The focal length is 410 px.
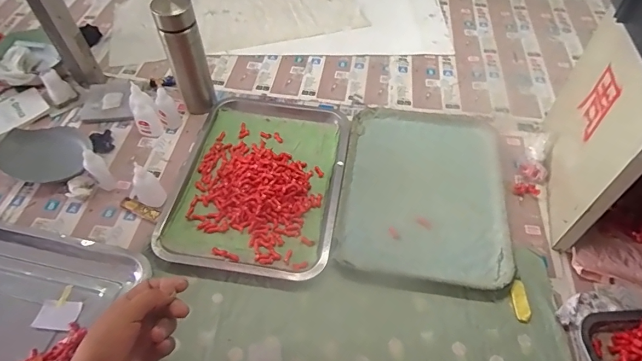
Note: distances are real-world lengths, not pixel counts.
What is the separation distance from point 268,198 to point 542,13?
0.86 meters

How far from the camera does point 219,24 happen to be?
3.321ft

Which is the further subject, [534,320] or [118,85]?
[118,85]

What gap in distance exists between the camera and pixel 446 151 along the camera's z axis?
2.440 ft

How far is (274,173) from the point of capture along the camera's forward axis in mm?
684

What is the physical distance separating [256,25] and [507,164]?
671 millimetres

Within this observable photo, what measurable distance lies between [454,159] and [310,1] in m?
0.60

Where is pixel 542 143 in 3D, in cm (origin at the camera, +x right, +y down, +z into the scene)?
(38.5, -6.4, 71.6)

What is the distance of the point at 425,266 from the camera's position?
607 mm

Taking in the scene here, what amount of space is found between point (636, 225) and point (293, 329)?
1.760ft

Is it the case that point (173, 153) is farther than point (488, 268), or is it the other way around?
point (173, 153)

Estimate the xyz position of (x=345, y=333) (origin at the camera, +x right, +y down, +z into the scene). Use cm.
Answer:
(3.3, 20.2, 54.5)

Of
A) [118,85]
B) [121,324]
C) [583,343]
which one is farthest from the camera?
[118,85]

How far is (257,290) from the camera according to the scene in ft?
1.91

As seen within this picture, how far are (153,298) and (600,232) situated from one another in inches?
25.00

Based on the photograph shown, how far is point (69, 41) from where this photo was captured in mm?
780

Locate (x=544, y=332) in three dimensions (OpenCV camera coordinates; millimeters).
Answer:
(298, 202, 549)

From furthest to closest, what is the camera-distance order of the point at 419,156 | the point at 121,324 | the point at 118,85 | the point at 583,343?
1. the point at 118,85
2. the point at 419,156
3. the point at 583,343
4. the point at 121,324

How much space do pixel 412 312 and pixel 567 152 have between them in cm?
41.2

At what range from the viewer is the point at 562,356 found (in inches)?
20.96

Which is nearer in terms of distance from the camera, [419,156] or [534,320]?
[534,320]

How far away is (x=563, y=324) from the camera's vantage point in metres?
0.55

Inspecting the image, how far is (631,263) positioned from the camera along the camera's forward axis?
1.969 ft
